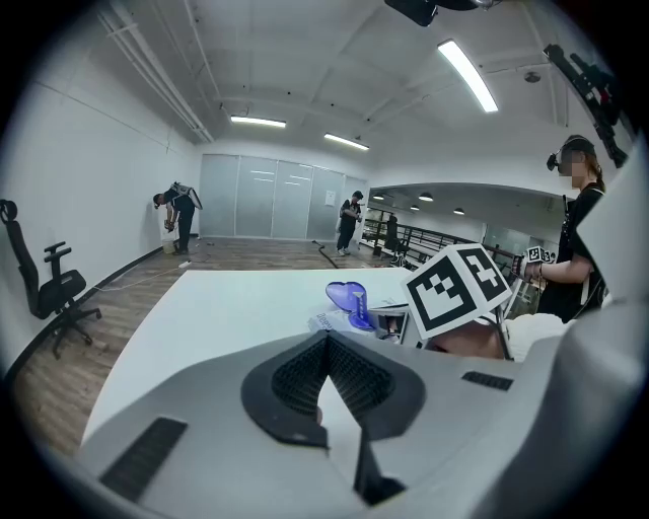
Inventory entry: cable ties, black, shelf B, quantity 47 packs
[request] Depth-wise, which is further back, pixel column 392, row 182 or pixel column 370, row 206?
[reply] Pixel column 370, row 206
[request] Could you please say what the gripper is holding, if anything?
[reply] The gripper doesn't appear to be holding anything.
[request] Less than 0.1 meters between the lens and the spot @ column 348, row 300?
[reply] No
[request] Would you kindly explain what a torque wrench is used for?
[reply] A torque wrench is used to tighten bolts or nuts to a specific torque.
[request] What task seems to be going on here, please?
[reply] Possibly handling items on a white table
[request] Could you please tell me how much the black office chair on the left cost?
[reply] I'm afraid the photo can't tell me what the chair cost.
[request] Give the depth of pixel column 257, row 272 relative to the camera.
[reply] 0.45 meters
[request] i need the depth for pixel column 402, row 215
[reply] 5.36 meters
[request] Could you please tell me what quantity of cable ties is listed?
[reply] 47 packs
